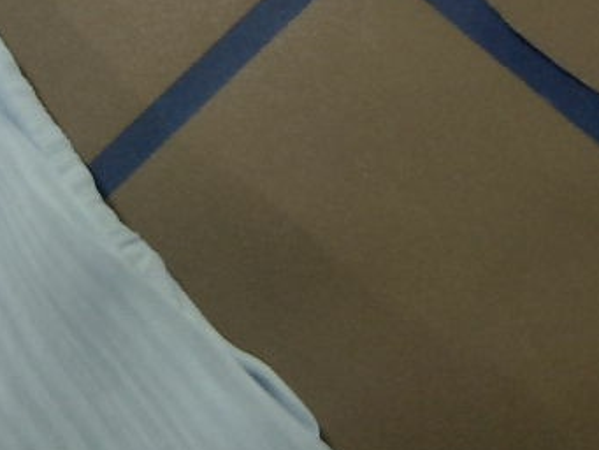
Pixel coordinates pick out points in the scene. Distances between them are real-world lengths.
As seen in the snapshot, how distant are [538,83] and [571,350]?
0.06 meters

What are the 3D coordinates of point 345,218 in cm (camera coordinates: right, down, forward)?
(1.0, -0.1, 18.4)

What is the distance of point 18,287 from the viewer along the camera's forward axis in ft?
0.61

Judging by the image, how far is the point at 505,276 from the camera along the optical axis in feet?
0.58

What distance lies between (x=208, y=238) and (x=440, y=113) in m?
0.06

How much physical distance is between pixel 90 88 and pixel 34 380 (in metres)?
0.07

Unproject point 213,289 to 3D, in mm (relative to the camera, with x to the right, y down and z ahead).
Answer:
(-20, 14, 186)

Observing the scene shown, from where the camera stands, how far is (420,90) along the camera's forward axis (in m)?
0.19

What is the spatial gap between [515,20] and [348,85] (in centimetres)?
4.1

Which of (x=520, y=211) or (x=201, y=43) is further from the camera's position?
(x=201, y=43)

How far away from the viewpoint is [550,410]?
0.555ft

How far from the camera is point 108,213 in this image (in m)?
0.19

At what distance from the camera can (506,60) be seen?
185 millimetres

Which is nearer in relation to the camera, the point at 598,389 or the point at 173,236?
the point at 598,389

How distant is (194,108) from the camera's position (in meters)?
0.20

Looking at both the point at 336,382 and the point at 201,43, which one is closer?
the point at 336,382

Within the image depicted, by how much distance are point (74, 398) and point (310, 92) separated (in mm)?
87

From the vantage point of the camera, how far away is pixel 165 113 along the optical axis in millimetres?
197

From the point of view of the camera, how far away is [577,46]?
0.18m

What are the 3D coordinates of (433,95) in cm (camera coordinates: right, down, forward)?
(3.1, -3.0, 18.6)

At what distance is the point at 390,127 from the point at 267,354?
58 mm
